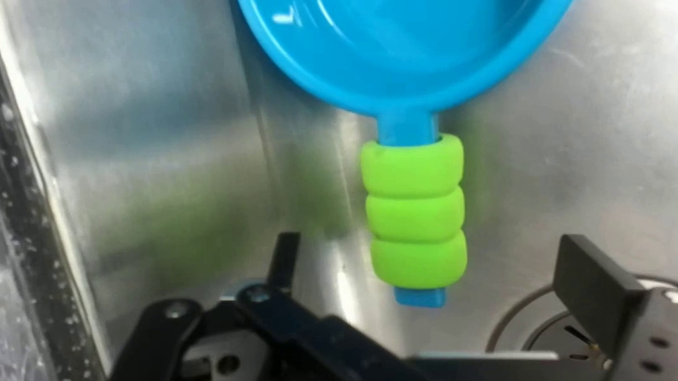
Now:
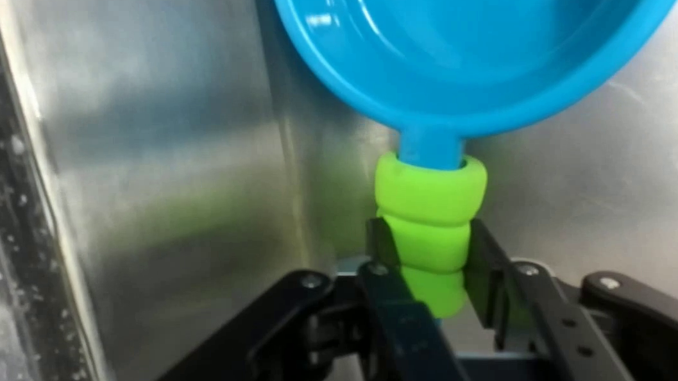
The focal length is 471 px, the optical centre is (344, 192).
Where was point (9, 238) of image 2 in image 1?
[4, 194]
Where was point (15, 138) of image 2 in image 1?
[4, 106]
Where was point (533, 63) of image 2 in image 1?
[483, 34]
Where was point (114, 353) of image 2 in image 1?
[103, 305]
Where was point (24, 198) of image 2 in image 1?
[15, 159]
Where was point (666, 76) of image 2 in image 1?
[602, 41]
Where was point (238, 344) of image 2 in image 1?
on the gripper
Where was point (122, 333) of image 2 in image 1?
[110, 287]
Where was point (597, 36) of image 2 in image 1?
[530, 4]
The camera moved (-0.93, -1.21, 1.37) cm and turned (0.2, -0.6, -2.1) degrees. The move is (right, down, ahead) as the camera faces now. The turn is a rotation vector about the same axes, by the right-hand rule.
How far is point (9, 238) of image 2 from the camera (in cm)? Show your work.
Same point in image 1: (4, 194)
Lens distortion: small
Without the rotation = (4, 194) rotated by (-0.2, 0.6, 2.1) degrees = (12, 183)
Disparity in y = 183 - 238 = -55 px
Pixels from centre = 183 - 192 = -9 px
Depth = (focal length * move down - pixels from centre * move ahead) / disparity = (471 * (-1.21) - (-9) * 1.37) / (-55) = (-569.91 - (-12.33)) / (-55) = -557.58 / (-55) = 10.1 cm
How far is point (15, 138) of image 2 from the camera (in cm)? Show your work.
Same point in image 1: (4, 106)
Lens distortion: small
Without the rotation = (4, 106) rotated by (-0.2, 0.6, 2.1) degrees = (15, 96)
Disparity in y = 96 - 138 = -42 px
Pixels from centre = 96 - 192 = -96 px
Depth = (focal length * move down - pixels from centre * move ahead) / disparity = (471 * (-1.21) - (-96) * 1.37) / (-42) = (-569.91 - (-131.52)) / (-42) = -438.39 / (-42) = 10.4 cm
